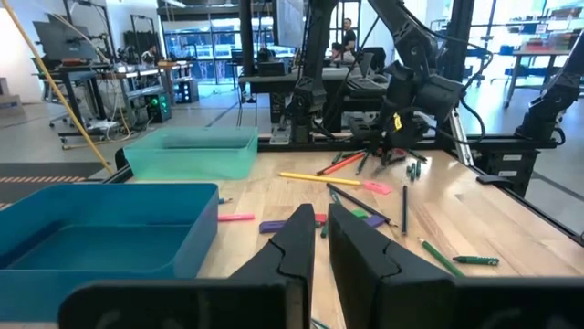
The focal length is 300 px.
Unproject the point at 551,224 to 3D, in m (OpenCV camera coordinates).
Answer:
(0.374, 0.083, 0.424)

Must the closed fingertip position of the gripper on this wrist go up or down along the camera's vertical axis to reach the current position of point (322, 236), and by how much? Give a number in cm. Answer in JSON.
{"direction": "down", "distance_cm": 7.7}

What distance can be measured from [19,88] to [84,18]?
1.882 meters

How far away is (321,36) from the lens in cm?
65.7

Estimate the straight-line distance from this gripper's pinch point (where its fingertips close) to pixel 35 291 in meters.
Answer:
0.305

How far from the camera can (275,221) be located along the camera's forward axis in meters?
0.441

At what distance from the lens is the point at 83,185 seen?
16.63 inches

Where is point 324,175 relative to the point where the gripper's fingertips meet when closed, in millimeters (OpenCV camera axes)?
(53, -3, 509)

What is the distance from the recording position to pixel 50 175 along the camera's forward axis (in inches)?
118.20

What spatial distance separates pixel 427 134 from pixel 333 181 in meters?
0.386

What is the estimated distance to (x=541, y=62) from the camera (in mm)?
4223

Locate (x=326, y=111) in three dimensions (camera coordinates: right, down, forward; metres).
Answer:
(0.130, -0.229, 1.206)

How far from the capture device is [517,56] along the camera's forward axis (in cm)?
408.9

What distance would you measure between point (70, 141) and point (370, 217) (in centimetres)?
491.5

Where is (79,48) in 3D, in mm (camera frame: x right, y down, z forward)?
(-2937, -1620, 3997)

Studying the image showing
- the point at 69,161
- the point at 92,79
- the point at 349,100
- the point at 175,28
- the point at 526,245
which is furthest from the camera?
the point at 175,28

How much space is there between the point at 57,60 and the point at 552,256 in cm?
500.6

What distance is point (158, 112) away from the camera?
16.946 feet

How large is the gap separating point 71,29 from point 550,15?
20.901 ft

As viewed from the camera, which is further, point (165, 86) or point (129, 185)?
point (165, 86)

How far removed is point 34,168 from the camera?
124.53 inches

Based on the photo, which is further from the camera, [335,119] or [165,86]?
[165,86]

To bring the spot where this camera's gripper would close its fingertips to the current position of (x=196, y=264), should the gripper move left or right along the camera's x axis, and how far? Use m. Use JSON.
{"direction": "left", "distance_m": 0.120}

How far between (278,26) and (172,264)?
1.126 metres

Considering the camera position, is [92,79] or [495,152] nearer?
[495,152]

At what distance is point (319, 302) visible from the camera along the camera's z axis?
302mm

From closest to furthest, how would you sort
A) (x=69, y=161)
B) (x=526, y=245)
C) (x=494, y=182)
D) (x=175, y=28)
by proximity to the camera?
(x=526, y=245)
(x=494, y=182)
(x=69, y=161)
(x=175, y=28)
